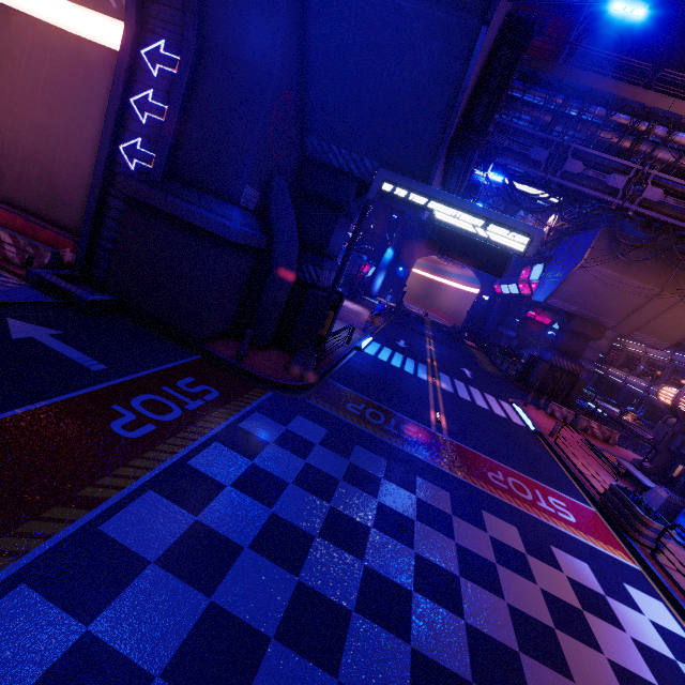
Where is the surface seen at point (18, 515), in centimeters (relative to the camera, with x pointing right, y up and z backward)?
(-416, -222, -440)

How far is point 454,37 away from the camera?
8641mm

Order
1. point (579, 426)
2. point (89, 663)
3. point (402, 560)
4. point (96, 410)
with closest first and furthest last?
1. point (89, 663)
2. point (402, 560)
3. point (96, 410)
4. point (579, 426)

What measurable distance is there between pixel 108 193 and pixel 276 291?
21.0 feet

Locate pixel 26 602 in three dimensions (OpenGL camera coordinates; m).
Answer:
(-3.36, -2.76, -3.64)

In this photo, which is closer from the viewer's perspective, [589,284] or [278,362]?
[278,362]

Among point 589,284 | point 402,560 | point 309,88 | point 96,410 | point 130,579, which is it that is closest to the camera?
point 130,579

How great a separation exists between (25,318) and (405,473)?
34.9ft

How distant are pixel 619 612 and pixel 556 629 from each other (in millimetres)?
2425

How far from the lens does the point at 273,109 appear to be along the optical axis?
10.3m

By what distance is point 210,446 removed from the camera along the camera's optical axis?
23.1 feet

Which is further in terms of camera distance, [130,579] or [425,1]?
[425,1]

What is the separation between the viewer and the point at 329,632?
181 inches

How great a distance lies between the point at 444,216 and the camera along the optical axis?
10461 millimetres

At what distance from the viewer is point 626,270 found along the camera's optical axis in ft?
82.5

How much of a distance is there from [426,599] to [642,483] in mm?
14206

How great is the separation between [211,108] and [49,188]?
729cm

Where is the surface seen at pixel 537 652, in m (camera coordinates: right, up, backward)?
(3.19, -5.06, -5.59)

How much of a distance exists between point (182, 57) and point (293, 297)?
7.98 meters

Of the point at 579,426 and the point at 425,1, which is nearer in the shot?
the point at 425,1

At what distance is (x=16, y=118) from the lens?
12.2 meters

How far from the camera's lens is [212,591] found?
14.7ft

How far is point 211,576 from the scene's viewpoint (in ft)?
15.3
